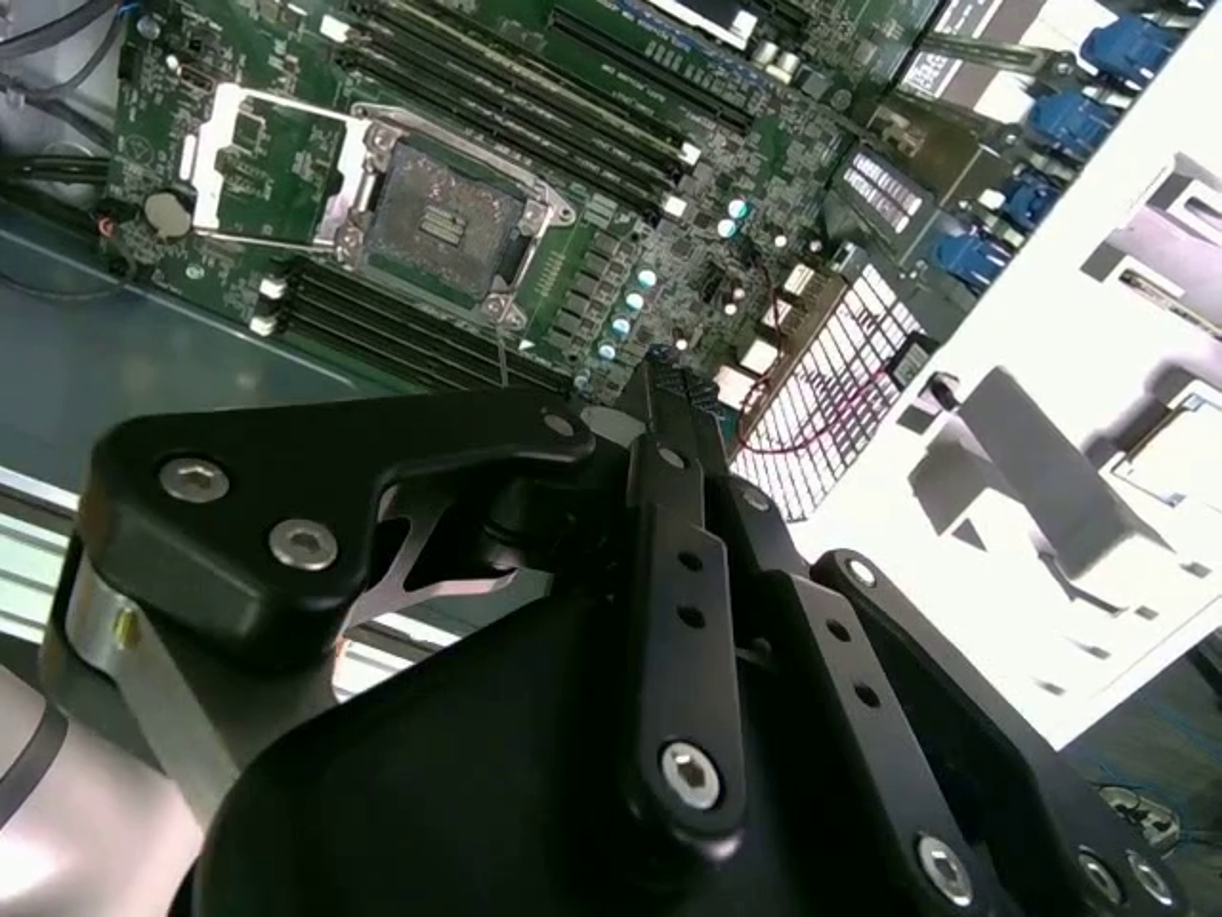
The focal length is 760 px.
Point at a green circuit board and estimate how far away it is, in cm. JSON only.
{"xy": [684, 153], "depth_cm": 30.0}
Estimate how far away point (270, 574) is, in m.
0.068
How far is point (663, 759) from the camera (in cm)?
6.3
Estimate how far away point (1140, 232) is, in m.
0.343
